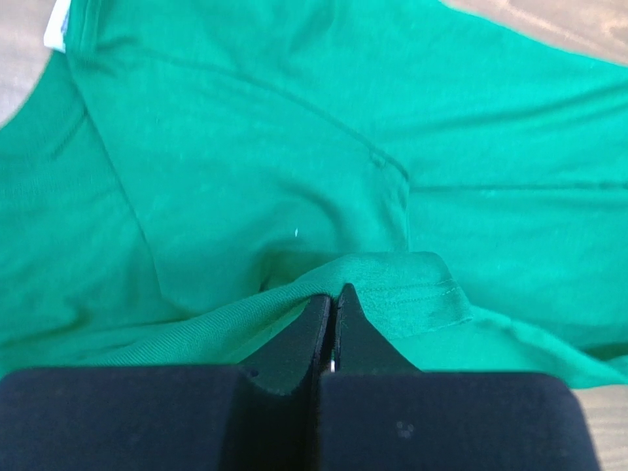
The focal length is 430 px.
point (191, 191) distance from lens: 26.1 centimeters
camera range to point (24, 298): 24.4 centimeters
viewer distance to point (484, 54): 29.8 centimeters
